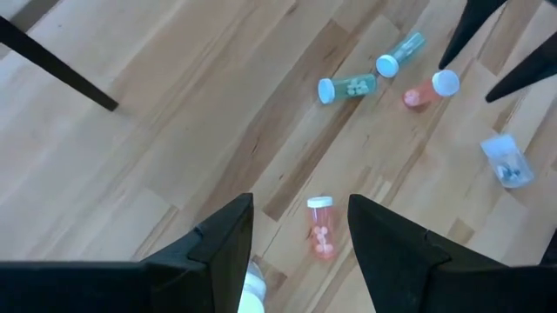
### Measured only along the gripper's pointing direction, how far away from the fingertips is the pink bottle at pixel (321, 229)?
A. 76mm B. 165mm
B

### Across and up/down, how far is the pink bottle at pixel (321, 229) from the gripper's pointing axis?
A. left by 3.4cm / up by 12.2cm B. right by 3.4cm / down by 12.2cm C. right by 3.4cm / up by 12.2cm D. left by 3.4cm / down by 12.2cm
B

